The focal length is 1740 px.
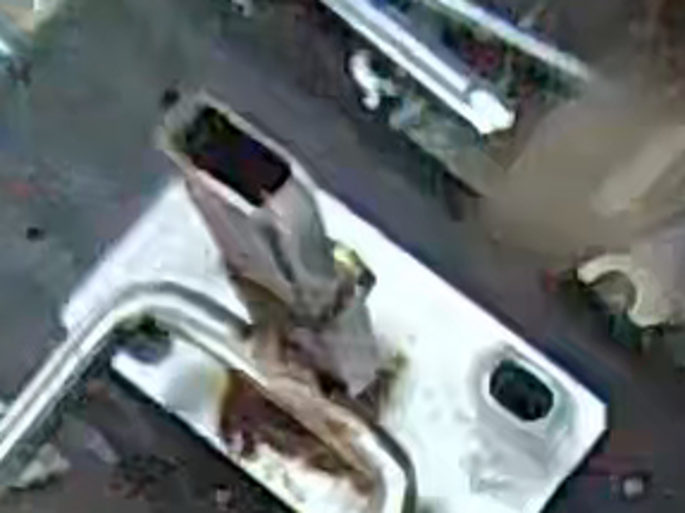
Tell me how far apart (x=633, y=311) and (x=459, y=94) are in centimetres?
8.3

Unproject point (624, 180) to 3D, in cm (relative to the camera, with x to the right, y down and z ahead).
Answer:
(8.7, -2.4, 53.2)

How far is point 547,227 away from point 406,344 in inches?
5.83

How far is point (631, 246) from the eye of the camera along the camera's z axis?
0.523m

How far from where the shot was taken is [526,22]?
0.551 m

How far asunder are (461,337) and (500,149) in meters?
0.156

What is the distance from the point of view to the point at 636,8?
1.798ft

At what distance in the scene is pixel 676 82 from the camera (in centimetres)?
53.9

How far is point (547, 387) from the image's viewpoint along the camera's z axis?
389 mm

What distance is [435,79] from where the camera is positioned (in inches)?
20.64

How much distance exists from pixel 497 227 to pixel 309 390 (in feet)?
0.635

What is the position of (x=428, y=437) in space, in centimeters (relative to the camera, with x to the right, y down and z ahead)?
(1.9, 4.0, 38.4)

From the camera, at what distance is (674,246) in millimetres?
522

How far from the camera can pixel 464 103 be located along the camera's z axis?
1.717 ft

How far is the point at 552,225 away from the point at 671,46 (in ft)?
0.231

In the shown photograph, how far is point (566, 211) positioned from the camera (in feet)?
1.737

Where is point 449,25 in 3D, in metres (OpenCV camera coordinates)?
(0.034, -0.072, 0.545)
